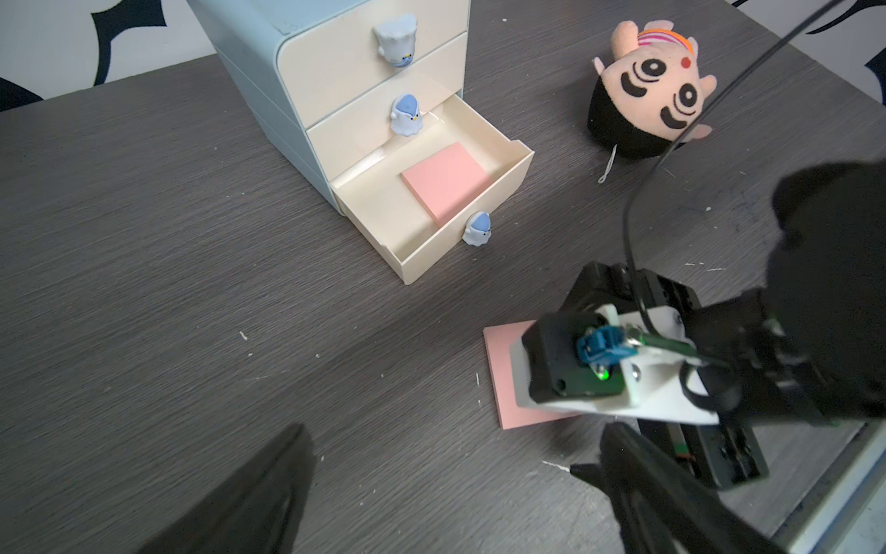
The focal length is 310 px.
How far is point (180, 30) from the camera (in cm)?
39.2
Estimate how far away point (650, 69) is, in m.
0.305
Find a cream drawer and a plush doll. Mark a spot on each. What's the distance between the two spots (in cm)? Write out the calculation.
Cream drawer: at (355, 129), depth ≈ 24.8 cm
Plush doll: at (650, 93), depth ≈ 30.4 cm
Difference in the image plane ≈ 27.9 cm
Depth difference = 30.4 − 24.8 = 5.6 cm
Total distance = √(difference in the image plane² + depth difference²) = √(27.9² + 5.6²) = 28.5 cm
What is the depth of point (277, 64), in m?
0.176
